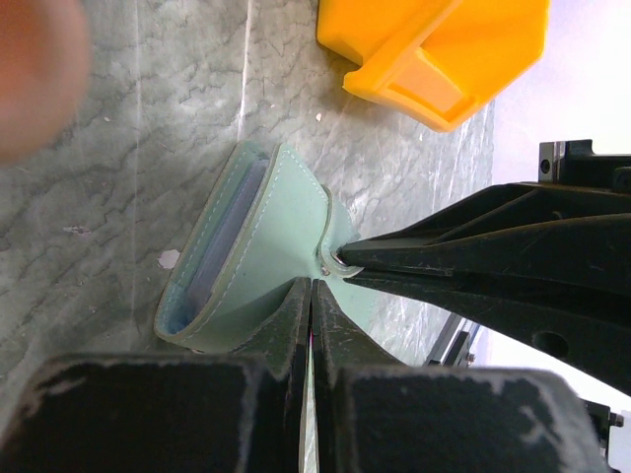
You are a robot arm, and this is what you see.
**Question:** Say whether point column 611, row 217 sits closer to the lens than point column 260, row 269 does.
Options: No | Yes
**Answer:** Yes

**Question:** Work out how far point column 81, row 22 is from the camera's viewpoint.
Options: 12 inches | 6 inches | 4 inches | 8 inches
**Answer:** 4 inches

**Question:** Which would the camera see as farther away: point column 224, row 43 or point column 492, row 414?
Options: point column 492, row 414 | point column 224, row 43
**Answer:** point column 224, row 43

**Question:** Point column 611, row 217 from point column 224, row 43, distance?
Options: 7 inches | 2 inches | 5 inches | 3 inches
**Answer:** 5 inches

